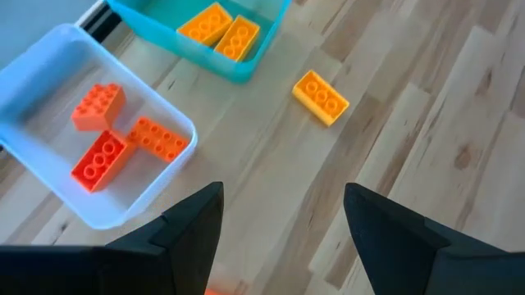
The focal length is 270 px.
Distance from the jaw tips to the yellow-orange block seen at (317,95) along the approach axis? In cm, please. Still 23.5 cm.
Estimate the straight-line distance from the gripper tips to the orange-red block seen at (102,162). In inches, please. About 9.9 in from the orange-red block seen at (102,162).
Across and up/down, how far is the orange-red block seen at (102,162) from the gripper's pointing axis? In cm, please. The sideways and vertical offset from the gripper's axis to the orange-red block seen at (102,162) is 18.3 cm left and 5.4 cm down.
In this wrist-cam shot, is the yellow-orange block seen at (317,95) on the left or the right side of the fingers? Right, that's it.
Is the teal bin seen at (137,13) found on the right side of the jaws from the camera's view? no
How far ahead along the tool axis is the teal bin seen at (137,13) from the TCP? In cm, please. 21.3 cm forward.
